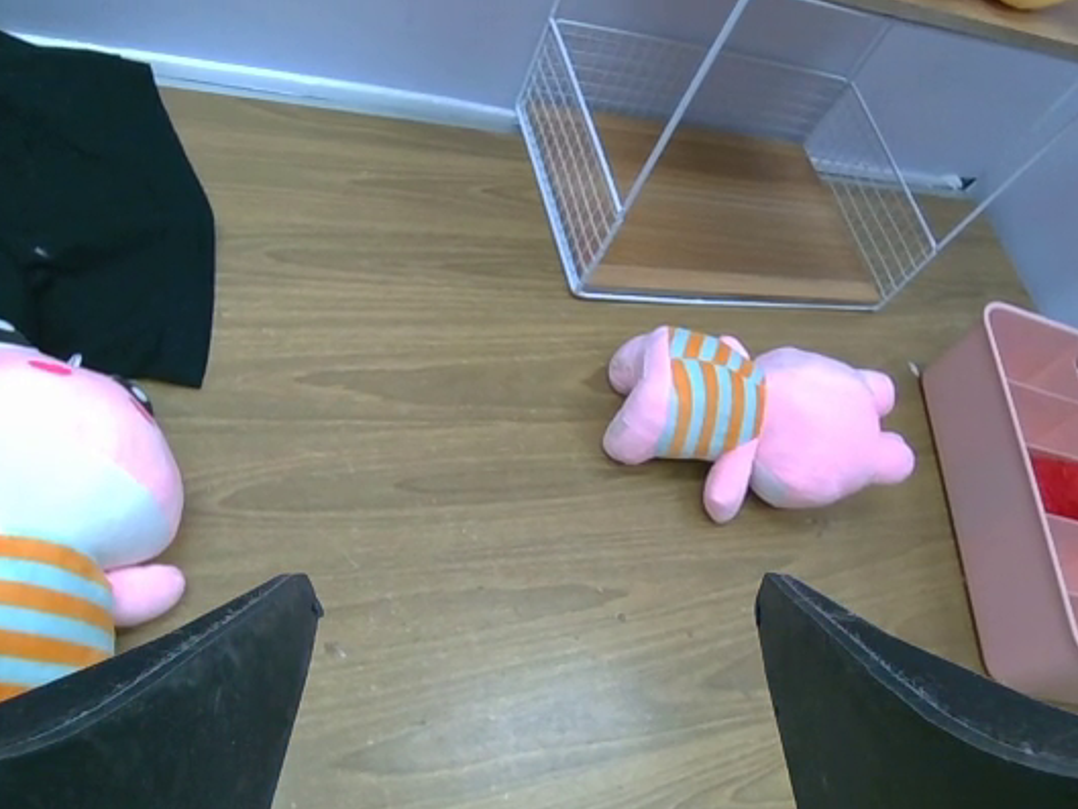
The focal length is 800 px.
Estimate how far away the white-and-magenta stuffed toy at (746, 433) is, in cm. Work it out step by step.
Actual size: about 19.9 cm
Edges: (620, 411), (913, 462)
Size in the image = sqrt((913 - 620)^2 + (462 - 411)^2) = 297 px
Depth = focal length * actual size / size in the image = 800 * 19.9 / 297 = 53.6 cm
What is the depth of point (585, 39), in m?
0.61
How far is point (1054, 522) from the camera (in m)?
0.57
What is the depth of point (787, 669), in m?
0.13
